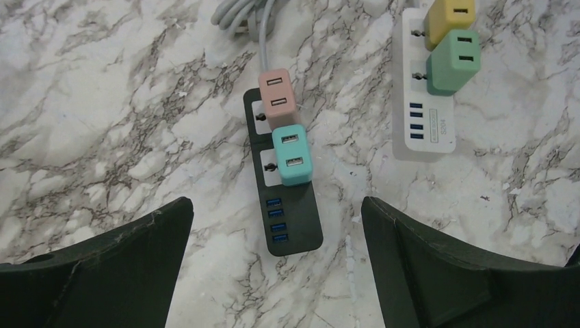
The true length of the teal plug located at (x=288, y=136), not its pixel size, is 5 centimeters.
Between the white power strip located at (x=423, y=126) and the black power strip located at (x=293, y=229), the distance is 16 centimeters.
The nearer to the camera, of the white power strip located at (x=423, y=126) and the teal plug located at (x=288, y=136), is the teal plug.
